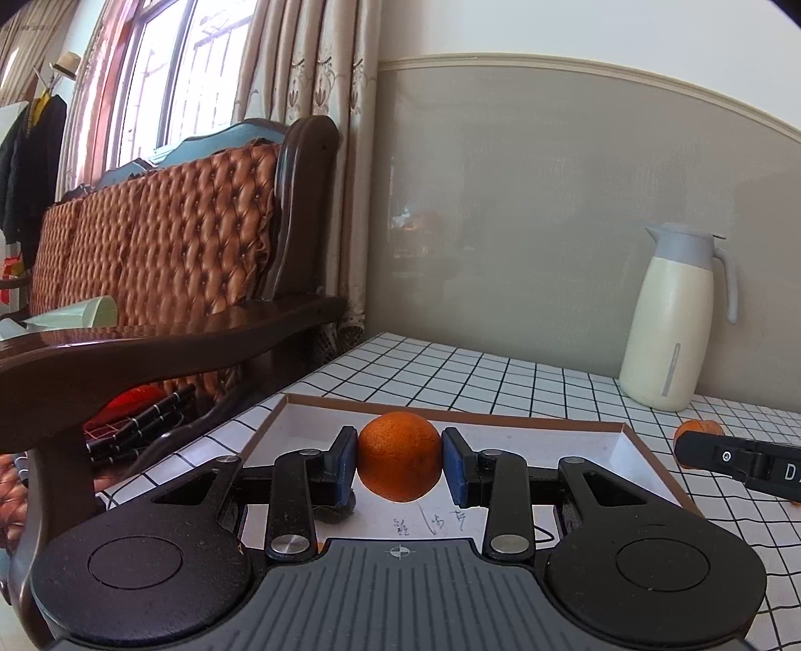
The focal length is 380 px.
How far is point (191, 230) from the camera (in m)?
0.615
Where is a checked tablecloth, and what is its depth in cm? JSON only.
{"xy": [500, 381], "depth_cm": 52.9}
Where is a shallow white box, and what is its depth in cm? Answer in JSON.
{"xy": [566, 441], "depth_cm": 32.1}
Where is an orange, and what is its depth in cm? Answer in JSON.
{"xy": [399, 454], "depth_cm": 13.1}
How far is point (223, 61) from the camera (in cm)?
91.7
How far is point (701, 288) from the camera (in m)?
0.397
